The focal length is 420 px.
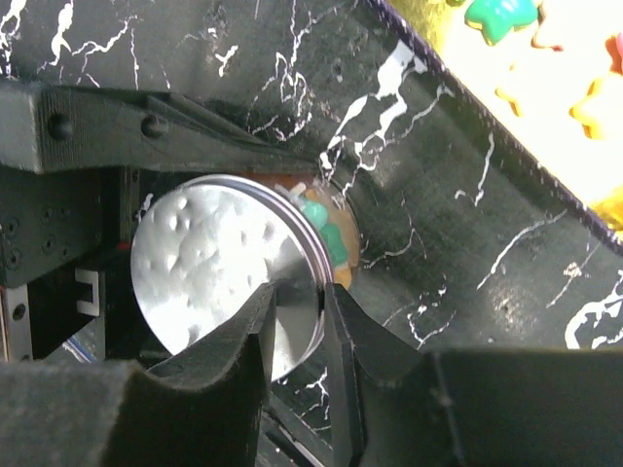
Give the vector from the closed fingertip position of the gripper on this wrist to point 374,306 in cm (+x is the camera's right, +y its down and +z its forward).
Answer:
(3.5, 1.6, 6.3)

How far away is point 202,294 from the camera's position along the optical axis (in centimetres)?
16.0

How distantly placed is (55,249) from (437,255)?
0.15m

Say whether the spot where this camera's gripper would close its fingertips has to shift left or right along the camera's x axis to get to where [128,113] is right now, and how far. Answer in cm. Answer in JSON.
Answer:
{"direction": "left", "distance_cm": 5.4}

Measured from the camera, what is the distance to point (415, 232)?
0.20 meters

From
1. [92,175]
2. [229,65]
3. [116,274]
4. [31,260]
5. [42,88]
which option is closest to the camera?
[42,88]

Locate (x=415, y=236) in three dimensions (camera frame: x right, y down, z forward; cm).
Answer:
(4.8, 0.2, 19.6)

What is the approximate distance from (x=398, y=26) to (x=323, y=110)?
4.6 centimetres

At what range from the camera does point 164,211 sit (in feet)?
0.51

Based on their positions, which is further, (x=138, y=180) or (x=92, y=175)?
(x=138, y=180)

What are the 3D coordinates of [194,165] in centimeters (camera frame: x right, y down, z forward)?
(-4.3, -2.5, 15.5)

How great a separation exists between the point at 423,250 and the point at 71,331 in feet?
0.51

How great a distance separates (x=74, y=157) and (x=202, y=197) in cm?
4.3

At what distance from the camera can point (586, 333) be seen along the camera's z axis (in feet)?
0.60

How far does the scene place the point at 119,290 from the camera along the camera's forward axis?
0.18 metres

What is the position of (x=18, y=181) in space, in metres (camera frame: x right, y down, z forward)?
(-0.085, -0.015, 0.121)

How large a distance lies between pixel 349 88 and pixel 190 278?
0.352ft

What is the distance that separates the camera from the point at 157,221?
0.519ft

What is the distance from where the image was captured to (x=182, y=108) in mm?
196

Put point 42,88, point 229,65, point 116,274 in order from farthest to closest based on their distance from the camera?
1. point 229,65
2. point 116,274
3. point 42,88

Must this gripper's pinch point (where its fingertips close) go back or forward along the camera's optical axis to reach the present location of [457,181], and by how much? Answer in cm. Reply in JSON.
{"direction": "forward", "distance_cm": 3.5}

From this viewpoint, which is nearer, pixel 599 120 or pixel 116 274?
pixel 599 120

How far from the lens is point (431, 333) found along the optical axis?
206 mm

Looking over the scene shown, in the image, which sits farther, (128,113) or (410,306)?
(410,306)

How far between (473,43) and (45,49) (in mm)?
229

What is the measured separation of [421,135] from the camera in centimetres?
18.4

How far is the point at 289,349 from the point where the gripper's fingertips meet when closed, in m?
0.02
